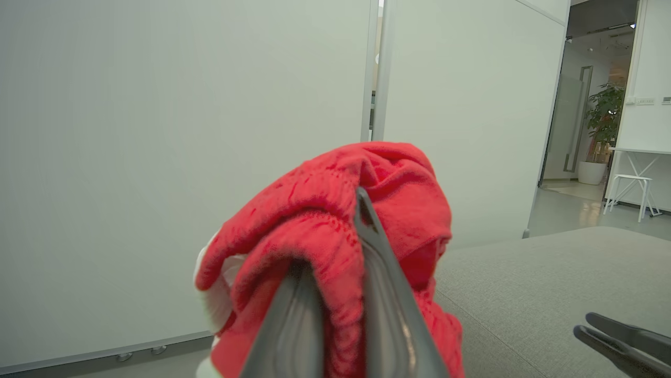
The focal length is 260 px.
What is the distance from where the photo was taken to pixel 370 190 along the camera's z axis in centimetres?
10.0

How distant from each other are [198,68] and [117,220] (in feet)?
1.327

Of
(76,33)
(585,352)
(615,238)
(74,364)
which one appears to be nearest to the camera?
(585,352)

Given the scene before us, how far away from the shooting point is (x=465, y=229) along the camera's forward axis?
1109 millimetres

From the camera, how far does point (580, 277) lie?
567mm

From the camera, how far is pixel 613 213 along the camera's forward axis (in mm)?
2760

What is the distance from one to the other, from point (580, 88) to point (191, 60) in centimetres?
529.6

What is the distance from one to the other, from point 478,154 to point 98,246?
4.136ft

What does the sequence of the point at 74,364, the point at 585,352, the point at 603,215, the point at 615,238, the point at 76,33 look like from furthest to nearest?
the point at 603,215 → the point at 615,238 → the point at 74,364 → the point at 76,33 → the point at 585,352

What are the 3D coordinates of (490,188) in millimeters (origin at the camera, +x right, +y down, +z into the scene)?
(675, 37, 1125)

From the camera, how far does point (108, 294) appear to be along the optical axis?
0.602m

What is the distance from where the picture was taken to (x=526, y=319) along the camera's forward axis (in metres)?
0.447

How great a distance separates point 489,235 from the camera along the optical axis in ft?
3.898

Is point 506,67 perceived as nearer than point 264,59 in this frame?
No

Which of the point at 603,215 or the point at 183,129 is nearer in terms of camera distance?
the point at 183,129

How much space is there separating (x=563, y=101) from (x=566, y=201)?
5.220ft

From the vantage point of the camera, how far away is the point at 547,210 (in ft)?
9.223

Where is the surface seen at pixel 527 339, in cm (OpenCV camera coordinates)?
(31.6, 26.6, 41.4)

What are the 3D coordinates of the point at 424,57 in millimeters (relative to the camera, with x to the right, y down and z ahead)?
(292, -411, 855)

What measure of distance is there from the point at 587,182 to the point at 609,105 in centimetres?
123.5

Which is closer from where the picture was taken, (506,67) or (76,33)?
(76,33)

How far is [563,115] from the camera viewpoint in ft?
12.333

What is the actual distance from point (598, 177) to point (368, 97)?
5.109m
